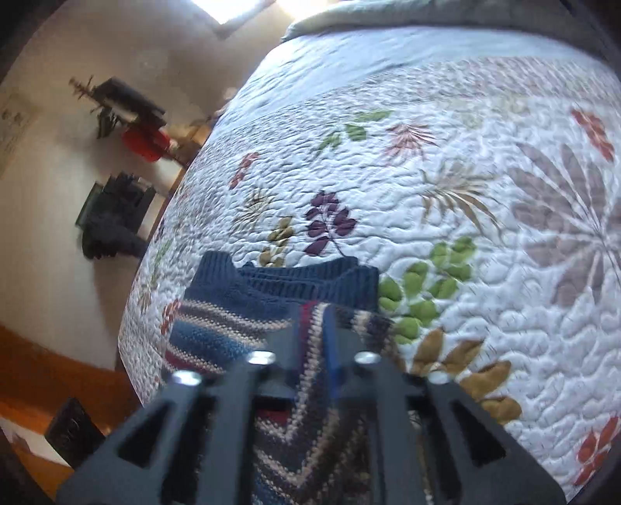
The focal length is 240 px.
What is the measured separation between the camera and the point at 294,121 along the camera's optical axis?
0.451 m

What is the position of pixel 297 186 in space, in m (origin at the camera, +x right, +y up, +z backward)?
(-0.020, 0.097, -0.328)

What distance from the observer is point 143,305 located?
47.2cm

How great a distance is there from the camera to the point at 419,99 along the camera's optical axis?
276mm

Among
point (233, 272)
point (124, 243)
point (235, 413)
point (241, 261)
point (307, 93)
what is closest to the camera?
point (235, 413)

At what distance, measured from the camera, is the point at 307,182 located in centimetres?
32.0

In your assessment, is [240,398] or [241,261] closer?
[240,398]

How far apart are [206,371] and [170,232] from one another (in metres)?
0.505

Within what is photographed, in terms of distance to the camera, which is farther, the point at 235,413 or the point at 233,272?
the point at 233,272

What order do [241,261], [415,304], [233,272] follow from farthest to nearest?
[241,261], [233,272], [415,304]

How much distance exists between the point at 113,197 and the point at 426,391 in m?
2.140

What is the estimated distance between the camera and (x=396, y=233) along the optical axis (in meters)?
0.203

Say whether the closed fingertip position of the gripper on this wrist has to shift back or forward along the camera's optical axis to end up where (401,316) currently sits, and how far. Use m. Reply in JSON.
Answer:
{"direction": "forward", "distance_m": 0.040}

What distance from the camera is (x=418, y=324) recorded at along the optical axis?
16.0cm

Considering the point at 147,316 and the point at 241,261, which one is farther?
the point at 147,316

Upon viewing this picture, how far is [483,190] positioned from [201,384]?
0.805 ft

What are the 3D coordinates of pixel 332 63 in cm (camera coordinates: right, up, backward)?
(6.2, 56.6, -53.3)

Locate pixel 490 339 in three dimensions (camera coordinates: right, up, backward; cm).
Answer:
(12.1, -5.7, -12.0)

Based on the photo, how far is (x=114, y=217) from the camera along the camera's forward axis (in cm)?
128.4

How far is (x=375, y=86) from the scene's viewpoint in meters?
0.363

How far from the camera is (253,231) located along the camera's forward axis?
335 millimetres

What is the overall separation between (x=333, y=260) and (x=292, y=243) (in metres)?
0.071

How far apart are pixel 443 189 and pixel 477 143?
0.268 ft

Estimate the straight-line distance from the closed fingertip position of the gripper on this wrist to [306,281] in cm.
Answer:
8.7

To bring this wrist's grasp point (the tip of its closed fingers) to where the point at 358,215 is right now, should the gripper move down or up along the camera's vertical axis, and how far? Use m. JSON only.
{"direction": "up", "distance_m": 0.078}

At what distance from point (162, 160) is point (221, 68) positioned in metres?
1.059

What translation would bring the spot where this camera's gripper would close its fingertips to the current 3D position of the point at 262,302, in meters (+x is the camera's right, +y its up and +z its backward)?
(-0.045, -0.006, -0.077)
